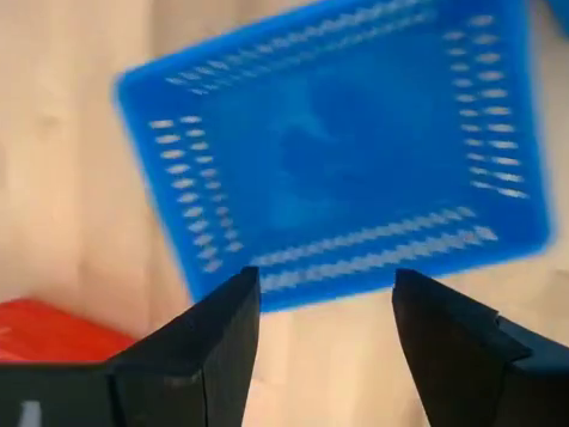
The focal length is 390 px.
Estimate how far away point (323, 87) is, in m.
0.193
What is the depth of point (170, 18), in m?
0.196
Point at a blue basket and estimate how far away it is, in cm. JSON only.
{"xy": [347, 152], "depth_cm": 19.9}
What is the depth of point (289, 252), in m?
0.212
